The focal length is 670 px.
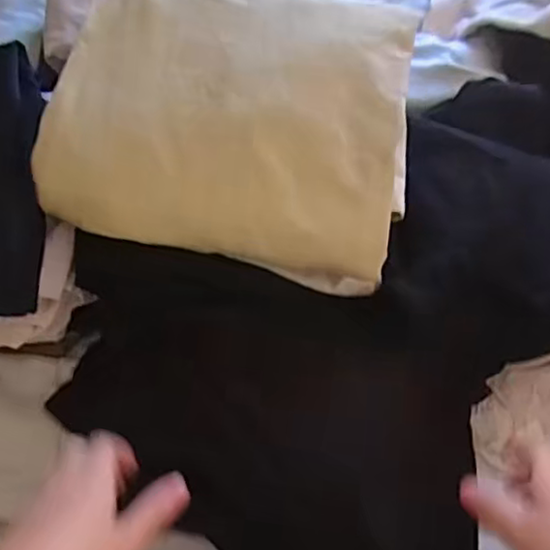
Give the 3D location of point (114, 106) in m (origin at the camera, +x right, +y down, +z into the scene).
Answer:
(-0.127, -0.134, 0.530)

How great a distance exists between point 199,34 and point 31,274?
0.779 ft

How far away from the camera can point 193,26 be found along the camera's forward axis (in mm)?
552

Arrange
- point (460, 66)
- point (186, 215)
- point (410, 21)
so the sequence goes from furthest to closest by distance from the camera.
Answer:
point (460, 66), point (410, 21), point (186, 215)

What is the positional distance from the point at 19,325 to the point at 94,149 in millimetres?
164

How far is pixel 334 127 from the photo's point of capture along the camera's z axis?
534 mm

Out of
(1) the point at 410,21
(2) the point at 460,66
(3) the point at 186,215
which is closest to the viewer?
(3) the point at 186,215

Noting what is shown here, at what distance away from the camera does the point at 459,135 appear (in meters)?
0.646

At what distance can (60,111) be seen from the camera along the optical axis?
0.530 m

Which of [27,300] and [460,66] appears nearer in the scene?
[27,300]

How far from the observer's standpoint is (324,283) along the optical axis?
571 millimetres

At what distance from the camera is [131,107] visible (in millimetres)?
529

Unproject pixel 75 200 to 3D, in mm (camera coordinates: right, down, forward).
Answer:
(-157, -58, 525)

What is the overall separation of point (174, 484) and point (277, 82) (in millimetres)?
312

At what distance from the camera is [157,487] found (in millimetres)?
405

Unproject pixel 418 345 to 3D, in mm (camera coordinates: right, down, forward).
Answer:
(118, 58, 559)

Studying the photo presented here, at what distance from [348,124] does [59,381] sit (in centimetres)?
32.9

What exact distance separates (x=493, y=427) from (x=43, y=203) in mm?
416

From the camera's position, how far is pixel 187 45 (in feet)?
1.793

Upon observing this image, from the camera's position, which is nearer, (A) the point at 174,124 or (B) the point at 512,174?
(A) the point at 174,124

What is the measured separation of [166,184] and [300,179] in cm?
10.4

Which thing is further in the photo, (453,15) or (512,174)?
(453,15)

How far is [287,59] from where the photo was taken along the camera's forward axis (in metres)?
0.540
